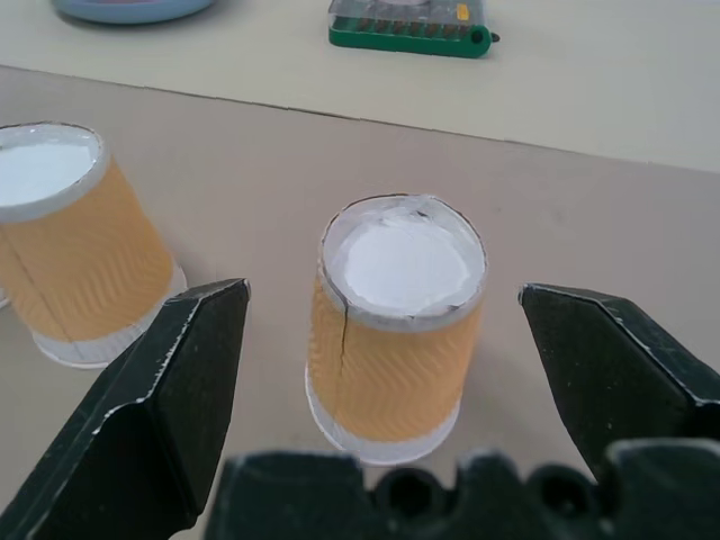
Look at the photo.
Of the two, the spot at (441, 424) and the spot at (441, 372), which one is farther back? The spot at (441, 424)
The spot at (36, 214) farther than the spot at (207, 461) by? 3.1 inches
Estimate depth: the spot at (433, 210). 6.1 inches
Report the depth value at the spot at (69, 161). 6.3 inches
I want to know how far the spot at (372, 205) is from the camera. 6.1 inches
